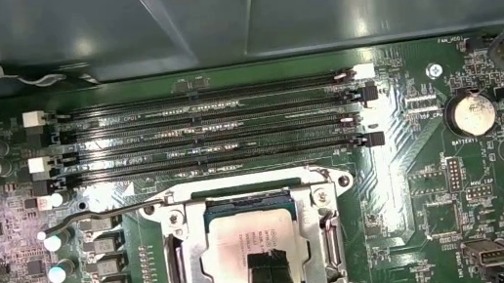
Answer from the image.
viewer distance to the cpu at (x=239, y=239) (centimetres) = 17.8
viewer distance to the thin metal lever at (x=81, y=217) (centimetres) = 18.4
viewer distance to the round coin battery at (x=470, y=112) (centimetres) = 18.3
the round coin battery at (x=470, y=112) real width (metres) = 0.024
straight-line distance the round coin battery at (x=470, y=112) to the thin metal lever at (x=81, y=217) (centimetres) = 19.1
